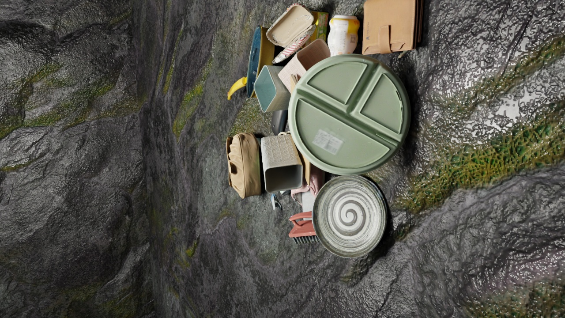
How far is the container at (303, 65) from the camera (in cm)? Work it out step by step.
Edge pixels: (282, 82), (325, 42)
Actual size across the line of sight ≈ 13.3 cm
Size in pixels = √((325 - 282)² + (82 - 42)²) = 59 px
Focal length ≈ 410 px
Distance = focal length · actual size / size in pixels = 410 · 13.3 / 59 = 92.4 cm
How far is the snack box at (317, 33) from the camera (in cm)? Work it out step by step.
Edge pixels: (311, 10), (303, 47)
Actual size across the line of sight ≈ 9.0 cm
Size in pixels = √((311 - 303)² + (47 - 10)²) = 38 px
Distance = focal length · actual size / size in pixels = 410 · 9.0 / 38 = 97.1 cm
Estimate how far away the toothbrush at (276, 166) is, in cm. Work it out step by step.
Edge pixels: (276, 135), (282, 191)
Actual size across the line of sight ≈ 16.8 cm
Size in pixels = √((282 - 276)² + (191 - 135)²) = 56 px
Distance = focal length · actual size / size in pixels = 410 · 16.8 / 56 = 123.0 cm
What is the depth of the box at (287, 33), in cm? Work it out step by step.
Edge pixels: (314, 18), (272, 62)
Actual size across the line of sight ≈ 14.1 cm
Size in pixels = √((314 - 272)² + (62 - 18)²) = 61 px
Distance = focal length · actual size / size in pixels = 410 · 14.1 / 61 = 94.8 cm
